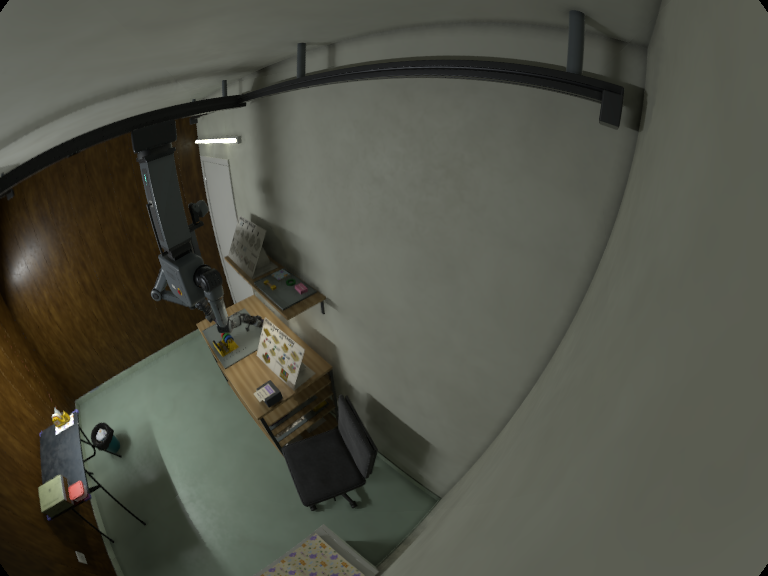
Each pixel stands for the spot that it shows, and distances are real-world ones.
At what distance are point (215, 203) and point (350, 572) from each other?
9.545ft

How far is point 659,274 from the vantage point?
0.454 ft

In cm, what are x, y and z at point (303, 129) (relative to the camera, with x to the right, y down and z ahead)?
(-34.3, -67.5, 105.2)

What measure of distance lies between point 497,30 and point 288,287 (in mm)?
1470

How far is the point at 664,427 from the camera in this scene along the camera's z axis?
2.51 inches

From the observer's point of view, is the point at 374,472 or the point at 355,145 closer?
the point at 355,145

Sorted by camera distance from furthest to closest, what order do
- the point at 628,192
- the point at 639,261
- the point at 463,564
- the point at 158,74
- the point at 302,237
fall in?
the point at 302,237
the point at 158,74
the point at 628,192
the point at 639,261
the point at 463,564

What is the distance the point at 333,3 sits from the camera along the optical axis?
398 mm

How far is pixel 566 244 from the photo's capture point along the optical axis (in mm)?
587

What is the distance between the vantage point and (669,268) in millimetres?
121

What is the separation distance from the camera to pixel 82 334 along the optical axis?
5.752ft

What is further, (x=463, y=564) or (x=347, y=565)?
(x=347, y=565)

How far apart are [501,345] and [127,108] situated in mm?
2413

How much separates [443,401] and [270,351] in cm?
115.0

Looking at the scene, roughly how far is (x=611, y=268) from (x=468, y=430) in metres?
1.035

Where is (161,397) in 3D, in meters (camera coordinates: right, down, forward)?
(-2.358, 1.161, 2.217)

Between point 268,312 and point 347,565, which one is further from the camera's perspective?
point 268,312

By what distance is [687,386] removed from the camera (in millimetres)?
61

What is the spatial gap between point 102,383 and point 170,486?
1688mm

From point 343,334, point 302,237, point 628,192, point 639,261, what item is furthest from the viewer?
point 343,334

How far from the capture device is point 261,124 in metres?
1.255

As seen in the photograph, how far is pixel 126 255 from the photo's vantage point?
6.550 ft

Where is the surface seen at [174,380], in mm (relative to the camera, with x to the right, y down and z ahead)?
(-2301, 1016, 2425)
